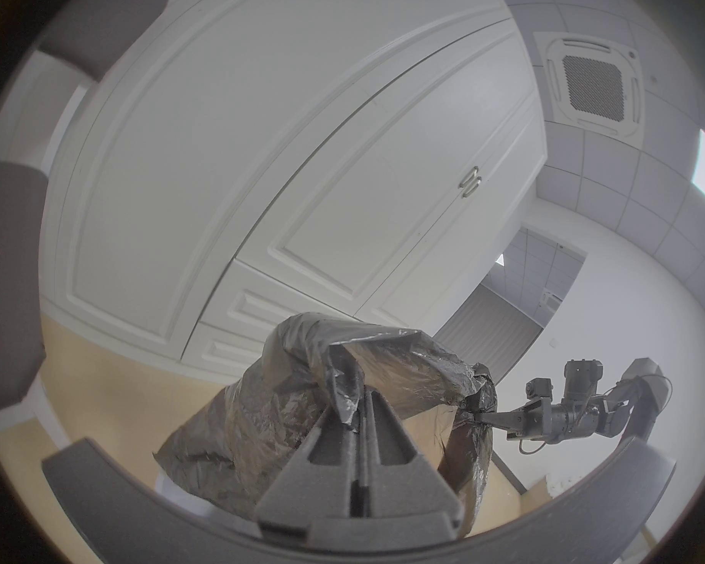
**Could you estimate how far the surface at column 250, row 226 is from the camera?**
Its depth is about 365 mm.

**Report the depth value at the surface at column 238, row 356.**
The surface at column 238, row 356 sits about 514 mm away.

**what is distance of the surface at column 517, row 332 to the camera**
Close to 4666 mm.

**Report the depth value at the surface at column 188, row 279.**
It's 350 mm away.

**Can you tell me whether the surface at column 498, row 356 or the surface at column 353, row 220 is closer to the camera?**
The surface at column 353, row 220 is closest.

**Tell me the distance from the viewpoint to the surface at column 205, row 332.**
425 mm from the camera.

